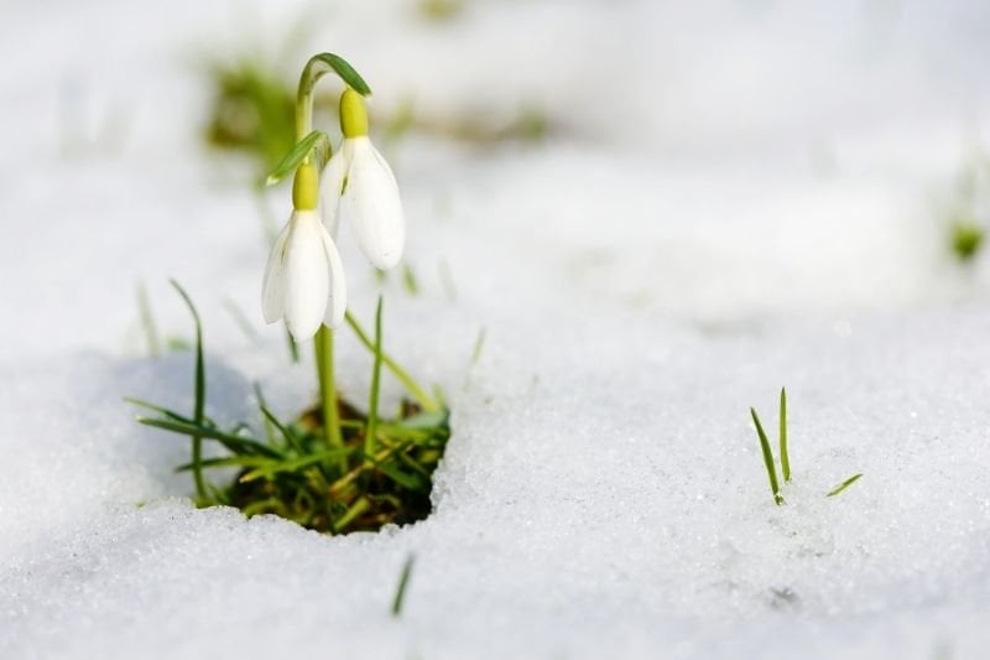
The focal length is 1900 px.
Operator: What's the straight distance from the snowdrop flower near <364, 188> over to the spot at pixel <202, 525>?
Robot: 0.075 m
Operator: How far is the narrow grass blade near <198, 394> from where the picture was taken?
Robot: 0.396 m
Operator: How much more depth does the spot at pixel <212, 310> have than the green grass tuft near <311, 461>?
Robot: 0.103 m
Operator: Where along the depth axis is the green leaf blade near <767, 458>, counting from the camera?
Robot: 0.363 m
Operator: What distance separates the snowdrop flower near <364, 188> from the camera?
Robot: 0.354 m
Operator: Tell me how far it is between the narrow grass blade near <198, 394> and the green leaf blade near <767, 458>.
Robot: 0.119 m
